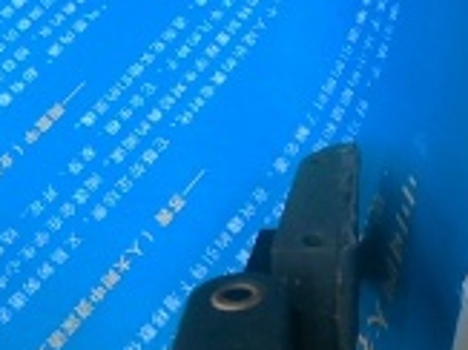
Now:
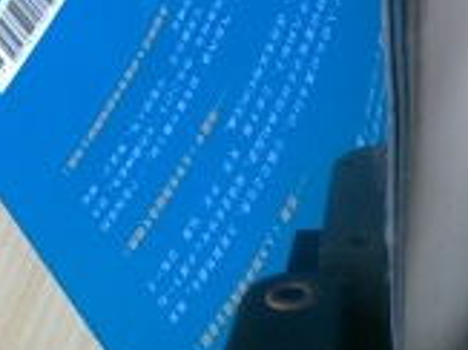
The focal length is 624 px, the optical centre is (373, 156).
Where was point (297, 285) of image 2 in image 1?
on the gripper
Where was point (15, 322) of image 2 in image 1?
out of view
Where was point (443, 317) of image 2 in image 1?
moved
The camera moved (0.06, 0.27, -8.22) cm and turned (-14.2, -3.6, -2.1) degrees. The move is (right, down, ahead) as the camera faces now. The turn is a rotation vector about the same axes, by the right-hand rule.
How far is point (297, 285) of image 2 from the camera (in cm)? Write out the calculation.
Same point in image 1: it moves with the camera, so can't triangulate
Depth by eye ≈ 7.5 cm
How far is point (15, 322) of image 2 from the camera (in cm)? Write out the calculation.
Same point in image 1: out of view, so can't triangulate
Depth by eye ≈ 23.6 cm
